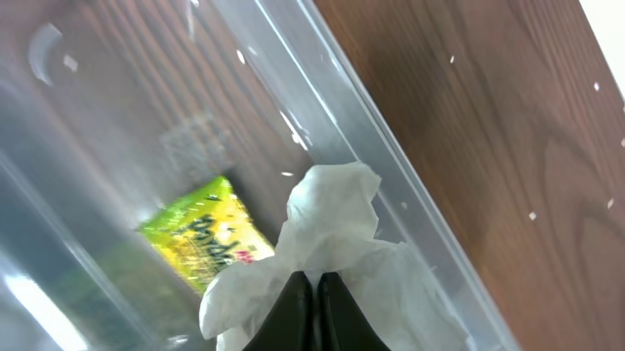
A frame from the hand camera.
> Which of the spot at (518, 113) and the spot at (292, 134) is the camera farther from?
the spot at (518, 113)
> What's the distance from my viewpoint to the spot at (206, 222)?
19.6 cm
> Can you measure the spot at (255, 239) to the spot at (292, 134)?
7.4 cm
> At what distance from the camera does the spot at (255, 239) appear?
20.3 cm
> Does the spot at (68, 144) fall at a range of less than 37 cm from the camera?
yes
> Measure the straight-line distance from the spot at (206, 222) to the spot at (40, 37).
14.3 cm
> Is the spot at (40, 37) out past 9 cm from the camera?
yes
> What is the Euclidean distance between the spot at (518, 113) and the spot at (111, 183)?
30.9 cm
